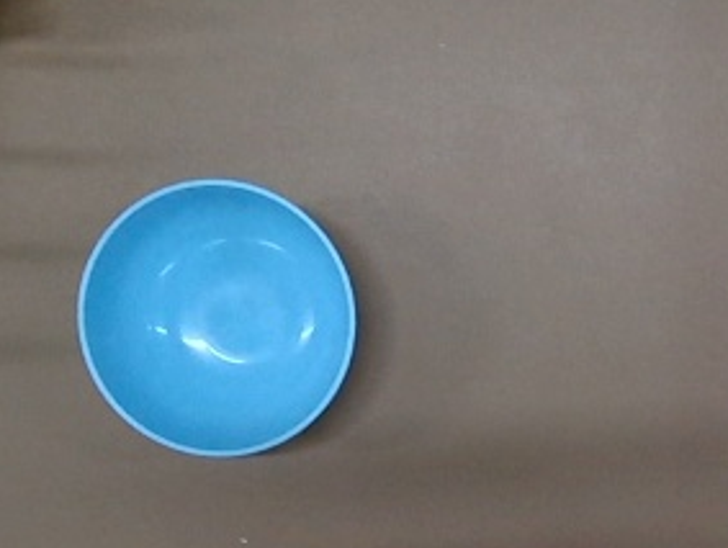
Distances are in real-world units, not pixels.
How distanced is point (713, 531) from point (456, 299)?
18.8cm

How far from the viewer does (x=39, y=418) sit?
565 mm

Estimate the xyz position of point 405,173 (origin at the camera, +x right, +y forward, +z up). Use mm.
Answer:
(23, 535, 52)

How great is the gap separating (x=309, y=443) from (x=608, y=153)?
0.730 ft

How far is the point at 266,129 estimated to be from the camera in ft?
1.79

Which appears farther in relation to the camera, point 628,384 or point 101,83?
point 101,83

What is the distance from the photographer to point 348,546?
1.776 feet

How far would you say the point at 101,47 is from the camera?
55.8 cm

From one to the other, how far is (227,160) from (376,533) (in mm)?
214

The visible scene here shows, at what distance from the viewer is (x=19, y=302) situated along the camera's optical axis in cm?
56.6

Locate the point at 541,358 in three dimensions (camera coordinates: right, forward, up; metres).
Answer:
(0.095, 0.525, -0.045)

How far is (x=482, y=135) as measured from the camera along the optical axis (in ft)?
1.74

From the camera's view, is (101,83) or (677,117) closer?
(677,117)

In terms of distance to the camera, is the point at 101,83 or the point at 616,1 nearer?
the point at 616,1

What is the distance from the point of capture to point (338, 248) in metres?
0.54

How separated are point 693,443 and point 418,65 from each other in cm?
24.9

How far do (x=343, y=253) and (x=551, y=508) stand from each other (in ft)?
0.58

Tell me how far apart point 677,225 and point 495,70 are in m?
0.13

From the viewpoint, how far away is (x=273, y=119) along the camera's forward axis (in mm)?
545

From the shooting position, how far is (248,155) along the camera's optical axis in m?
0.55

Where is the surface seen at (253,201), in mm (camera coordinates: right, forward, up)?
(-52, 503, 34)
